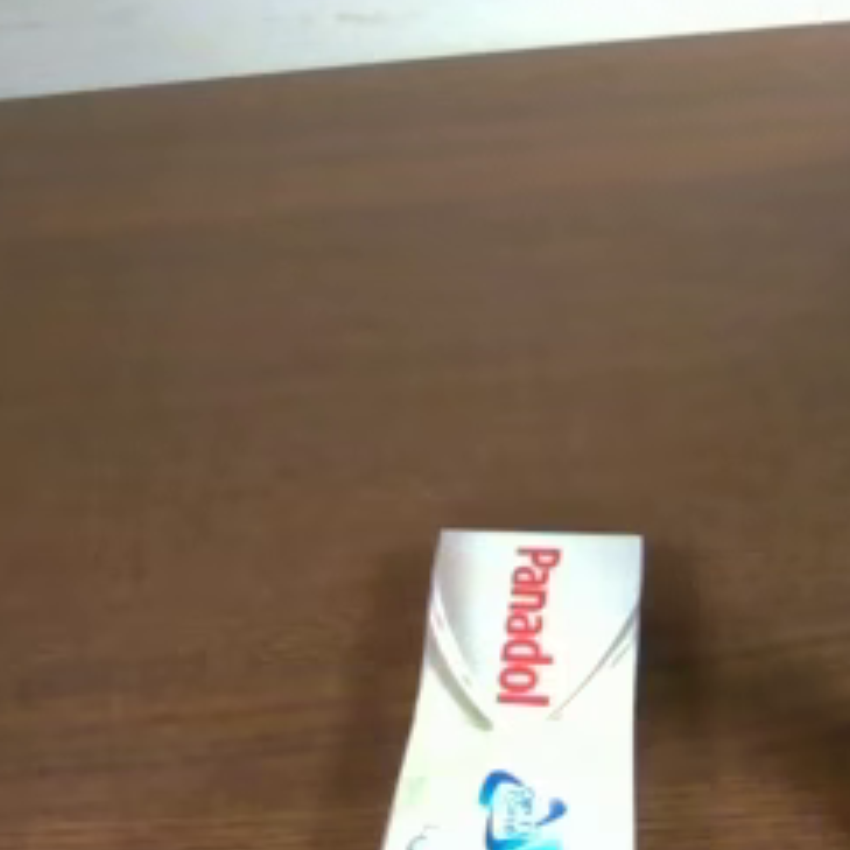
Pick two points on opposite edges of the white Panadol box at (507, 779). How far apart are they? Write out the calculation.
Physical size ≈ 4.6 cm
Opposite edges: (399, 779), (629, 781)
Size in pixels = √((629 - 399)² + (781 - 779)²) = 230 px
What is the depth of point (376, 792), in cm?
26.1
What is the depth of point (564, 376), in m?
0.38
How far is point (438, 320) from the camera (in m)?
0.40
